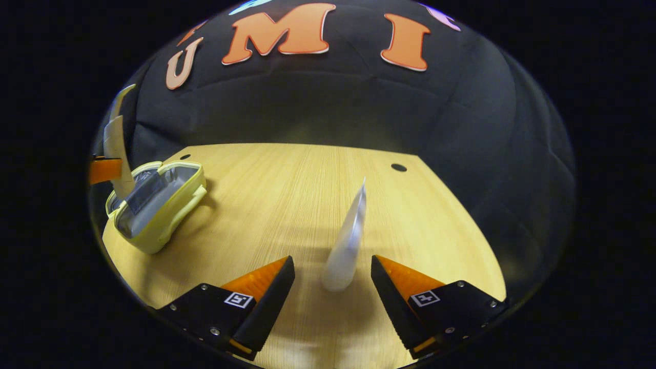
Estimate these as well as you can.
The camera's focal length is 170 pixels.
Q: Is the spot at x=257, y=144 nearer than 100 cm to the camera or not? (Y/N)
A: Y
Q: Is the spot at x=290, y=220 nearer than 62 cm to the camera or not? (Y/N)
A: Y
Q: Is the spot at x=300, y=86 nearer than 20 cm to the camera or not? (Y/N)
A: N
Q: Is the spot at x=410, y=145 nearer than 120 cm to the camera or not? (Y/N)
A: Y
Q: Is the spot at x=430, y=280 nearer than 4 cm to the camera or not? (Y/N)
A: N
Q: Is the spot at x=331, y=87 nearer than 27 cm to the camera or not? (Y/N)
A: N
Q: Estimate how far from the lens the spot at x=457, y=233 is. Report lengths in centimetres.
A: 26.0
